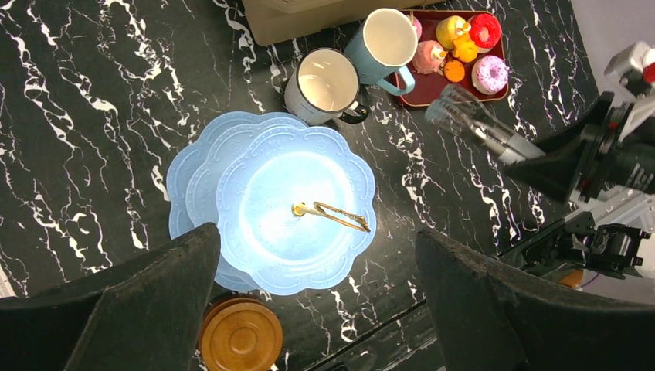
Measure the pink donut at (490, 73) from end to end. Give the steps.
Real span ≈ 7.1 cm
Edges: (490, 56), (490, 94)
Apparent span = 94 - 56 = 38 px
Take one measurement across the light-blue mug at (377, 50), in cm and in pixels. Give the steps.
Real span ≈ 9.9 cm
Edges: (345, 48), (414, 53)
Apparent span = sqrt((414 - 345)^2 + (53 - 48)^2) = 69 px
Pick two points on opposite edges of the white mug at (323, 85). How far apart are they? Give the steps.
Real span ≈ 10.1 cm
Edges: (286, 87), (359, 85)
Apparent span = sqrt((359 - 286)^2 + (87 - 85)^2) = 73 px
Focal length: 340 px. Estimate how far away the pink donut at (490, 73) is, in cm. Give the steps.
Distance = focal length * real span / apparent span = 340 * 7.1 / 38 = 63.5 cm
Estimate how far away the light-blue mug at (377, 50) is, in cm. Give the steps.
Distance = focal length * real span / apparent span = 340 * 9.9 / 69 = 48.8 cm
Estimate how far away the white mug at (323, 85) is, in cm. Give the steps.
Distance = focal length * real span / apparent span = 340 * 10.1 / 73 = 47.0 cm
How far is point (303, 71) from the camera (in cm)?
43.3
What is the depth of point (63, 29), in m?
0.43
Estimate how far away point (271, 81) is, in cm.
51.6
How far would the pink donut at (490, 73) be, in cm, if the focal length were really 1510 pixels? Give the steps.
Distance = focal length * real span / apparent span = 1510 * 7.1 / 38 = 282.1 cm
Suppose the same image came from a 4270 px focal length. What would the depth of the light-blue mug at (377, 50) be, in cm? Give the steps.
Distance = focal length * real span / apparent span = 4270 * 9.9 / 69 = 612.7 cm
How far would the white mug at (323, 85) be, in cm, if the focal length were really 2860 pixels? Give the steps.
Distance = focal length * real span / apparent span = 2860 * 10.1 / 73 = 395.7 cm
